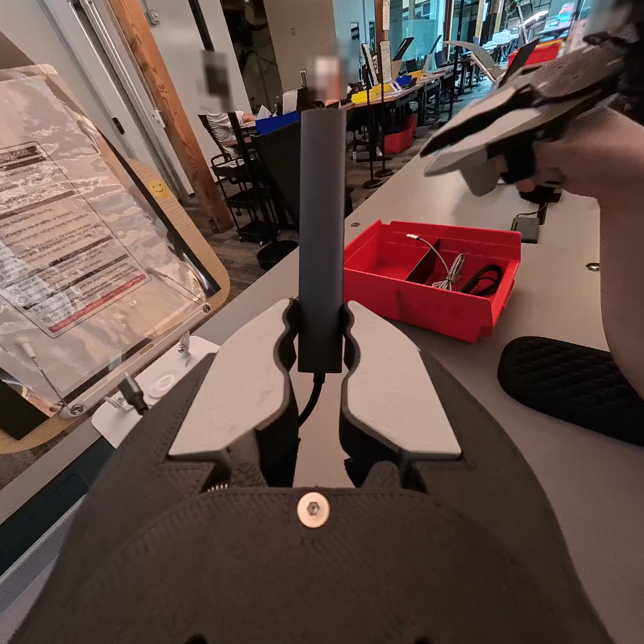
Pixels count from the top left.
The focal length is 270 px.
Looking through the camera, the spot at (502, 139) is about 228 millimeters away.
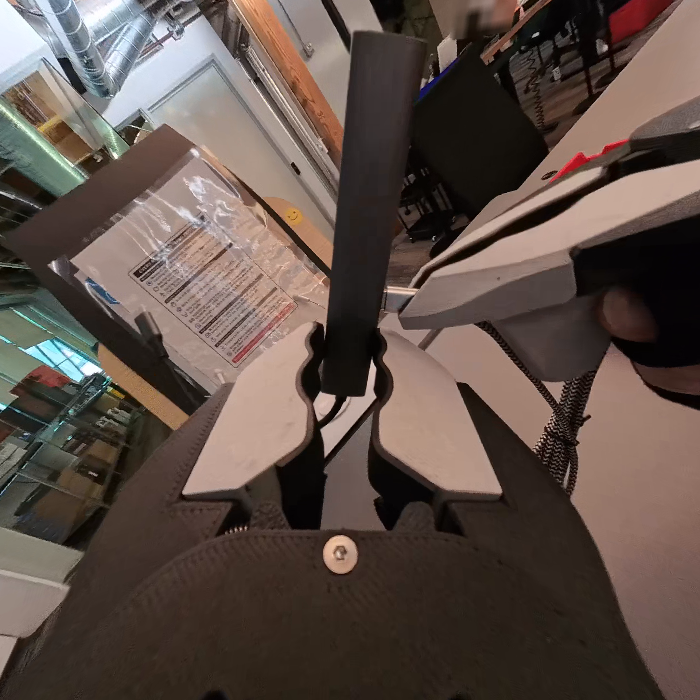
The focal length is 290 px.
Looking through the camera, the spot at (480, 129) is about 904 millimeters away.
